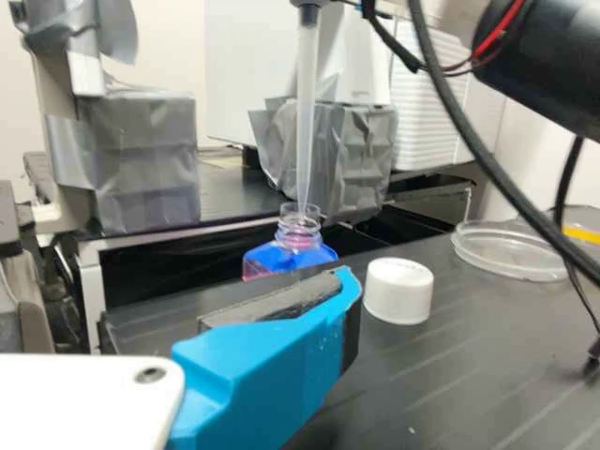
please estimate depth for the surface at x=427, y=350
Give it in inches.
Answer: Approx. 8.5 in
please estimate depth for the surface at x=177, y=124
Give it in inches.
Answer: Approx. 13.8 in
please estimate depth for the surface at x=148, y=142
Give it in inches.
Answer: Approx. 13.4 in
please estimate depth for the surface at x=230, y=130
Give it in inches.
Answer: Approx. 26.8 in
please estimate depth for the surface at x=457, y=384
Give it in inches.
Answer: Approx. 7.5 in
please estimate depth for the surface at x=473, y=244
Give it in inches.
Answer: Approx. 14.6 in
